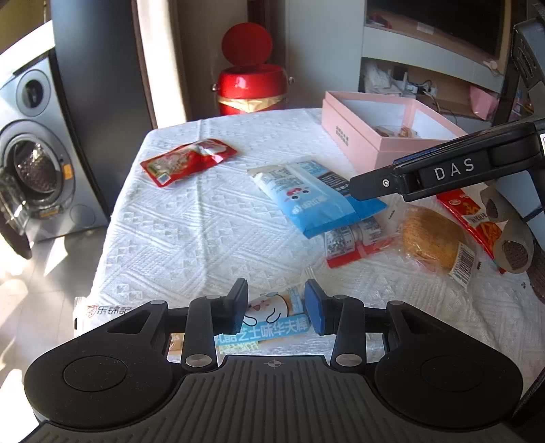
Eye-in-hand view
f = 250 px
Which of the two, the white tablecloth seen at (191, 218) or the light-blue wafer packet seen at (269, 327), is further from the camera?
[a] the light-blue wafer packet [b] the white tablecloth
[b]

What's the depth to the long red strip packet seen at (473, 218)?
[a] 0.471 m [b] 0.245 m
[b]

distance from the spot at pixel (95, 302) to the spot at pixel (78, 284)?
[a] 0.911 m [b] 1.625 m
[a]

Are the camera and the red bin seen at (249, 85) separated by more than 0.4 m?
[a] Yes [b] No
[a]

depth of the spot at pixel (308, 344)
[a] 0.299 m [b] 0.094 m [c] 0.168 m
[c]

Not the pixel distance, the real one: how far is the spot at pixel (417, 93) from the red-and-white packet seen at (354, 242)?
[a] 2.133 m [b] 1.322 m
[a]

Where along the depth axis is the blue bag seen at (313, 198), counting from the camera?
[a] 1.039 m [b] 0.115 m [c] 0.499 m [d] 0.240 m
[d]

